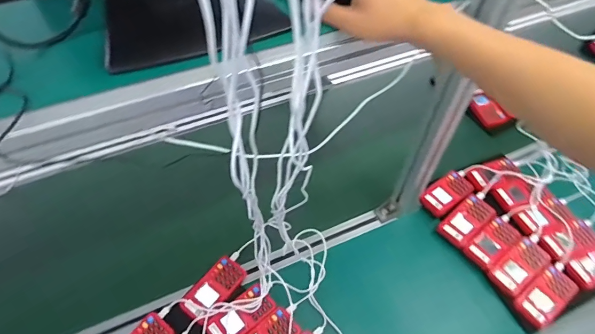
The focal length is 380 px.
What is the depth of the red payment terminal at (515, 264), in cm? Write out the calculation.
Edge pixels: (496, 287), (539, 246)
Actual span ≈ 11.6 cm
Span in pixels = √((539 - 496)² + (287 - 246)²) = 59 px
Distance from the camera = focal length × actual span / span in pixels = 380 × 11.6 / 59 = 74.7 cm
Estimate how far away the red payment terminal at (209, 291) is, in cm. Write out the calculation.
Edge pixels: (239, 264), (188, 316)
Actual span ≈ 13.7 cm
Span in pixels = √((239 - 188)² + (316 - 264)²) = 73 px
Distance from the camera = focal length × actual span / span in pixels = 380 × 13.7 / 73 = 71.3 cm
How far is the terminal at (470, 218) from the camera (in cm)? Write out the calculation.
Edge pixels: (446, 240), (486, 202)
Actual span ≈ 11.7 cm
Span in pixels = √((486 - 446)² + (240 - 202)²) = 55 px
Distance from the camera = focal length × actual span / span in pixels = 380 × 11.7 / 55 = 80.8 cm
